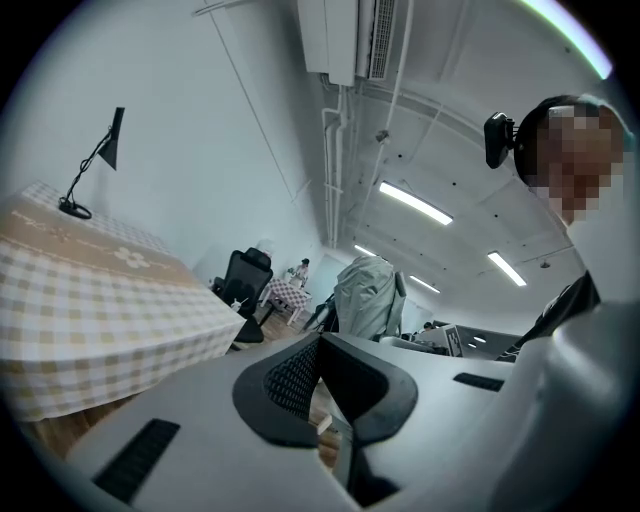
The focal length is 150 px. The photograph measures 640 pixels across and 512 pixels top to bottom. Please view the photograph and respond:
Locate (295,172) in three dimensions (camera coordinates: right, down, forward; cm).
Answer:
(-28.8, -108.5, 183.5)

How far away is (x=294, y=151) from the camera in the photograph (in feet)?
5.207

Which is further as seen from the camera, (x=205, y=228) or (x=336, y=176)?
(x=336, y=176)

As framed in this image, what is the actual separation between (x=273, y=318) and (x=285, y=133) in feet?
8.866

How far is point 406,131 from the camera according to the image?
139.4 centimetres

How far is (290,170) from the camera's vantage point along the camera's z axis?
1727mm

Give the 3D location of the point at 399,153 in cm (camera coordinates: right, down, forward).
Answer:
(113.8, -141.0, 172.0)

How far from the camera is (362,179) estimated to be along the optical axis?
2.645 m

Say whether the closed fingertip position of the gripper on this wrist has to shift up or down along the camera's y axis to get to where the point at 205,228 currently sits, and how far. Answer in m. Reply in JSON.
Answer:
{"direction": "up", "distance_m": 0.285}

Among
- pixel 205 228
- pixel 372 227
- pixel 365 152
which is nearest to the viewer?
pixel 205 228

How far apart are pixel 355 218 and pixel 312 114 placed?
8.813ft

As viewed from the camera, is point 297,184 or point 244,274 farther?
point 297,184

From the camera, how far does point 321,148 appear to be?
2.004 m

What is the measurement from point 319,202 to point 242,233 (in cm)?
176.1

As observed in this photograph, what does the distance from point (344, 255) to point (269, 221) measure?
278.2cm

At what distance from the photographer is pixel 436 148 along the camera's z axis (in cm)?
134.5

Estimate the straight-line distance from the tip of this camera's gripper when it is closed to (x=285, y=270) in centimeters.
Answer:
309.1

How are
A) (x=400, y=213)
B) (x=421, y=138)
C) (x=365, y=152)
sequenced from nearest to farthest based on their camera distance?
(x=421, y=138) < (x=365, y=152) < (x=400, y=213)

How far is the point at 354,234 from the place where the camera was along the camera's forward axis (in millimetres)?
4402

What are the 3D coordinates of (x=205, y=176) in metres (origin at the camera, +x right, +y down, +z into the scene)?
(-0.834, -0.586, 0.904)

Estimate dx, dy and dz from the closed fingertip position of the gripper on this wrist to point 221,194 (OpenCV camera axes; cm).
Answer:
(-82.9, -57.2, 101.2)

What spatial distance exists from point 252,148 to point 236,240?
3.121 feet

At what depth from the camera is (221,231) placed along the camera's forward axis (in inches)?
51.91

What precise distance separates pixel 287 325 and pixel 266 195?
2.143 meters

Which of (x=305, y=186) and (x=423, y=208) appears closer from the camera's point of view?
(x=423, y=208)

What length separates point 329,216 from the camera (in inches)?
117.94

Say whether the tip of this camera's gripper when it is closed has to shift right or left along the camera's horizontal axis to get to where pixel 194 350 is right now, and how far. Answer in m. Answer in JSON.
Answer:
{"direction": "left", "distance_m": 0.430}
